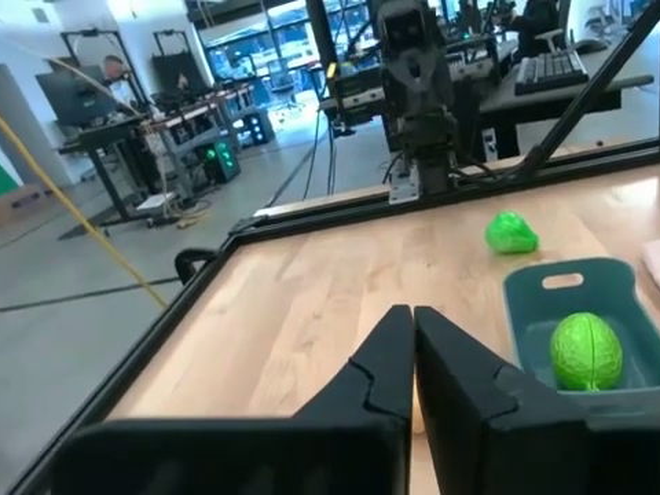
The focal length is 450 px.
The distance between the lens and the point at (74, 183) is 5.3 m.
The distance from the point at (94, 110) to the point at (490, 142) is 4.0 m.
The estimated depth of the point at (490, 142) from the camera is 1.0 m.
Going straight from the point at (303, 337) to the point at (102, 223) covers 4.6 m.
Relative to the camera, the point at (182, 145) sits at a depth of 4.4 m.
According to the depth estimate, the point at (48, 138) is 5.1 m from the camera.
